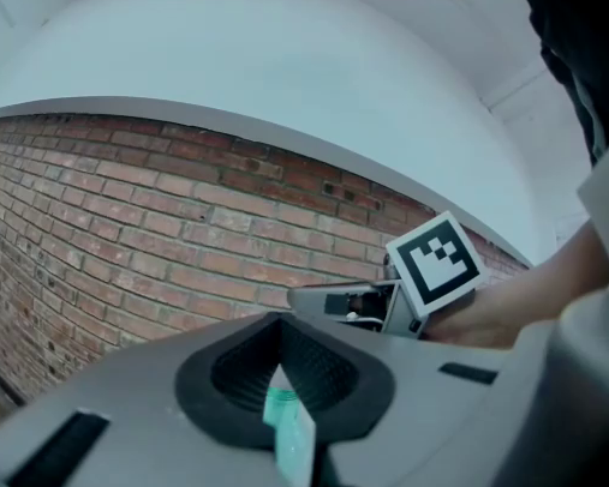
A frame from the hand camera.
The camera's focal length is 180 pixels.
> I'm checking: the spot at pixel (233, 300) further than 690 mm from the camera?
no
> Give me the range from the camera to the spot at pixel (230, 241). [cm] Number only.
45.2
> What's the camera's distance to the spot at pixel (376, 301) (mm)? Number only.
160
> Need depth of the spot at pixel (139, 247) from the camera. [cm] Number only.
36.8
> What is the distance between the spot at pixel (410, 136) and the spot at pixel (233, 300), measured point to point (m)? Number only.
0.750
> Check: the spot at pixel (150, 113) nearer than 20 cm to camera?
no
